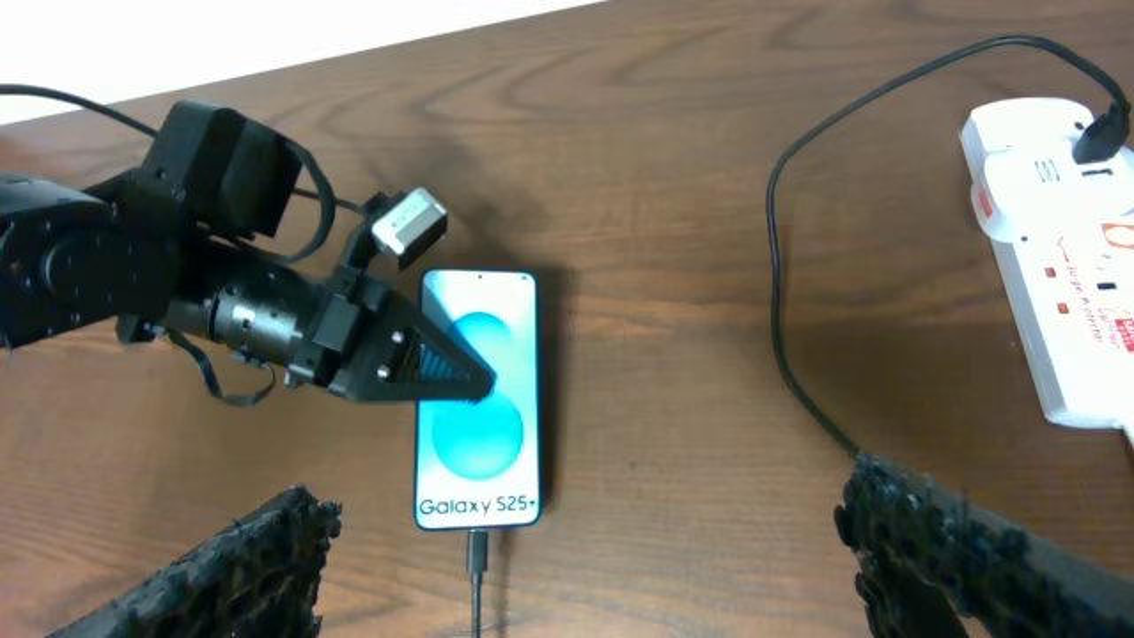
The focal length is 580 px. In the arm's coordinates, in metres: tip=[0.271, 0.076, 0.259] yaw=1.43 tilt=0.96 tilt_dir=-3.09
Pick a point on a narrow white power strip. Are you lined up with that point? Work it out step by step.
Narrow white power strip: pixel (1064, 211)
Going straight down, the gripper lands at: (688, 601)
Gap right in the picture ~ 0.216 m
Gap up in the picture ~ 0.178 m
Picture right, in the arm's axes = (cos(yaw), sin(yaw)) = (cos(1.43), sin(1.43)) = (0.140, 0.990)
Picture up, in the arm's axes = (-sin(yaw), cos(yaw)) = (-0.990, 0.140)
Move = gap right * picture right + gap up * picture up = 0.216 * (0.140, 0.990) + 0.178 * (-0.990, 0.140) = (-0.146, 0.239) m
Target = tip + move = (0.271, 0.076) + (-0.146, 0.239) = (0.125, 0.315) m
Distance to move = sqrt((-0.146)**2 + 0.239**2) = 0.280 m
Lined up (within 0.02 m)? 0.280 >= 0.02, so no
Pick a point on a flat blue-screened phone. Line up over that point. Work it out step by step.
Flat blue-screened phone: pixel (473, 417)
Going straight down, the gripper lands at: (688, 601)
Gap right in the picture ~ -0.113 m
Gap up in the picture ~ 0.097 m
Picture right, in the arm's axes = (cos(yaw), sin(yaw)) = (cos(1.43), sin(1.43)) = (0.140, 0.990)
Picture up, in the arm's axes = (-sin(yaw), cos(yaw)) = (-0.990, 0.140)
Move = gap right * picture right + gap up * picture up = -0.113 * (0.140, 0.990) + 0.097 * (-0.990, 0.140) = (-0.112, -0.098) m
Target = tip + move = (0.271, 0.076) + (-0.112, -0.098) = (0.159, -0.022) m
Distance to move = sqrt((-0.112)**2 + (-0.098)**2) = 0.149 m
Lined up before moving (within 0.02 m)? 0.149 >= 0.02, so no
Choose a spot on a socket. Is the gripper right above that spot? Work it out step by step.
Socket: pixel (1064, 266)
Going straight down, the gripper lands at: (688, 601)
Gap right in the picture ~ 0.224 m
Gap up in the picture ~ 0.163 m
Picture right, in the arm's axes = (cos(yaw), sin(yaw)) = (cos(1.43), sin(1.43)) = (0.140, 0.990)
Picture up, in the arm's axes = (-sin(yaw), cos(yaw)) = (-0.990, 0.140)
Move = gap right * picture right + gap up * picture up = 0.224 * (0.140, 0.990) + 0.163 * (-0.990, 0.140) = (-0.130, 0.245) m
Target = tip + move = (0.271, 0.076) + (-0.130, 0.245) = (0.141, 0.321) m
Distance to move = sqrt((-0.130)**2 + 0.245**2) = 0.277 m
Lined up (within 0.02 m)? 0.277 >= 0.02, so no
